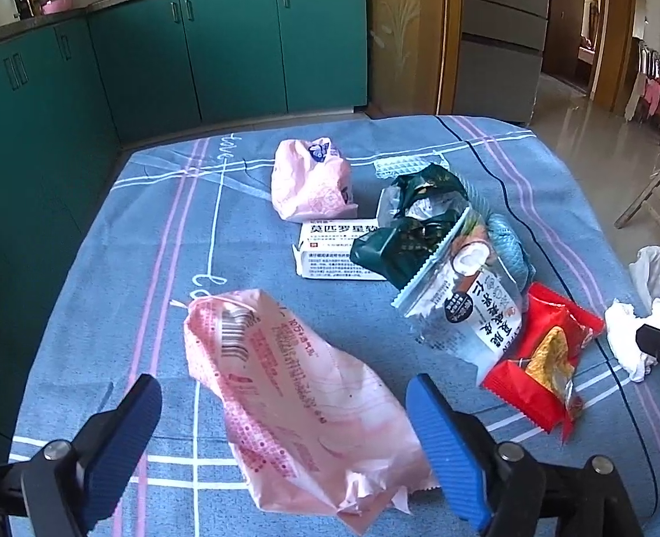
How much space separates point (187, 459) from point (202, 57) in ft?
5.421

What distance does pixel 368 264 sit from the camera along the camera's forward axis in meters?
0.204

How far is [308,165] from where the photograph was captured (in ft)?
0.887

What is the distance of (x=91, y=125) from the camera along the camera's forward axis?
112.3cm

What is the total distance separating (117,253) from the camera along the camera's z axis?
275 millimetres

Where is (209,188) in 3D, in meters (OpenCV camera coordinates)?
(-0.120, -0.082, 0.344)

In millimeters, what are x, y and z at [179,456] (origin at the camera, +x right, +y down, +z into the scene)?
(-78, 100, 160)

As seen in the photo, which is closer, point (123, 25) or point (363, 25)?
point (123, 25)

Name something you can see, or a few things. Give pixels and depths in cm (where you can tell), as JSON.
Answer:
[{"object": "long pink wrapper", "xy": [297, 404], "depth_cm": 13.5}, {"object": "small pink bag", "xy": [308, 182], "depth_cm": 26.3}, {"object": "dark green wrapper", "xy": [414, 223], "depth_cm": 20.1}, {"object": "clear printed bag", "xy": [466, 299]}, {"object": "white box", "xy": [332, 252], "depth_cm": 24.5}]

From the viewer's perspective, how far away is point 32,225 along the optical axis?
0.697 meters

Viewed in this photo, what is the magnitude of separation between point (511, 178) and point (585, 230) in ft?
0.328

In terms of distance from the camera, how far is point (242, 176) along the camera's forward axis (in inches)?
14.09

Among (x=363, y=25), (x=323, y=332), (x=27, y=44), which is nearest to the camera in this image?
(x=323, y=332)

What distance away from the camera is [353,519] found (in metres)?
0.103

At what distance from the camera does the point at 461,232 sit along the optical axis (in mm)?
196

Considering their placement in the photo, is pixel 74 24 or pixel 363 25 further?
pixel 363 25

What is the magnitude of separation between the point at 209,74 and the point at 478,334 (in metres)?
1.648

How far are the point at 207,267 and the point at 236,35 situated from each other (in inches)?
59.51
